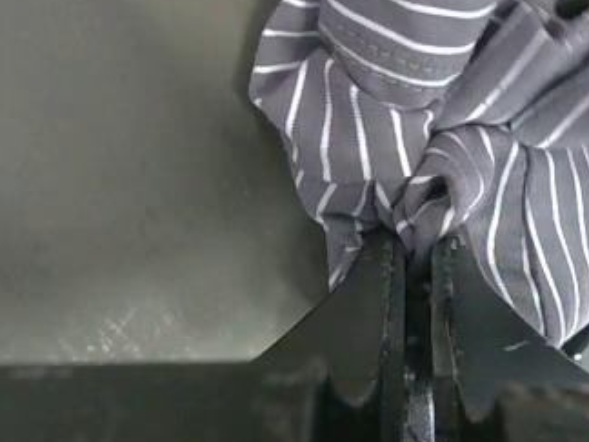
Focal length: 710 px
[request] Is the point at 19,51 or the point at 182,135 the nearer one?
[reply] The point at 19,51.
[request] How far away does the grey pinstriped underwear near 444,113 sit from the point where this was shot in cm? A rough figure will do.
[reply] About 12 cm.
[request] How far back from the lens is the point at 160,13 in cm? A rough figure will do.
[reply] About 11 cm.
[request] Can you tell how far the point at 440,200 is from the camera in cm? A rough figure will do.
[reply] About 12 cm.
[request] If I'm looking through this camera, how far away is the point at 219,66 in cm? A rough figure will do.
[reply] About 12 cm.
